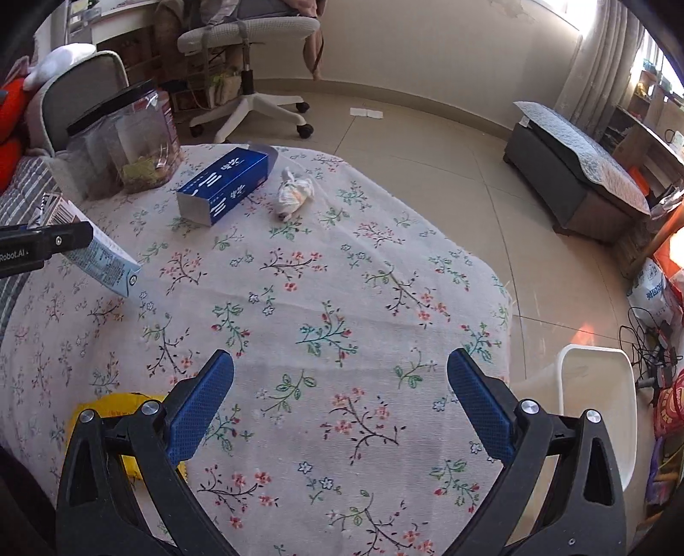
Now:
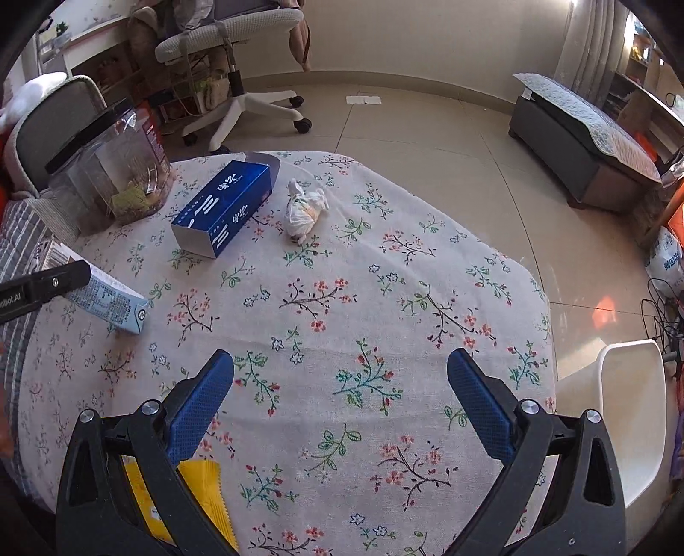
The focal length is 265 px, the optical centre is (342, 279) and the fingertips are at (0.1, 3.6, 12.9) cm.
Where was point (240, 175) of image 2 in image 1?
[242, 159]
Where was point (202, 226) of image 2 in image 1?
[204, 195]
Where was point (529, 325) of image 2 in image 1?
[484, 310]
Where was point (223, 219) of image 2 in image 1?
[223, 193]
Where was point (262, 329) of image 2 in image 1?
[243, 285]
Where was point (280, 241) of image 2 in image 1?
[268, 218]
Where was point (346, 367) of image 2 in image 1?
[310, 322]
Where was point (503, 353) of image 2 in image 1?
[456, 328]
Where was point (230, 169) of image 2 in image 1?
[234, 154]
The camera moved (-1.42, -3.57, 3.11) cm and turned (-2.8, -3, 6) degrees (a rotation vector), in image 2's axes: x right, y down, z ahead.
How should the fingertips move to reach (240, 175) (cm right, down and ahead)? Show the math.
In image 1: (242, 159)
Lens distortion: too large to triangulate
Depth by eye ≈ 24.1 cm
Right of the camera ≈ -10.4 cm
Down from the camera ≈ -10.6 cm
Offset = (right, down, depth) − fingertips = (-10.4, -10.6, 24.1) − (0.1, 3.6, 12.9) = (-10.5, -14.2, 11.2) cm
Would the fingertips close on that exact spot? no
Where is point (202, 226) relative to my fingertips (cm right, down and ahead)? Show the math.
In image 1: (204, 195)
Lens distortion: too large to triangulate
Depth by eye ≈ 20.3 cm
Right of the camera ≈ -12.1 cm
Down from the camera ≈ -4.6 cm
Offset = (right, down, depth) − fingertips = (-12.1, -4.6, 20.3) − (0.1, 3.6, 12.9) = (-12.2, -8.2, 7.4) cm
Would the fingertips close on that exact spot? no
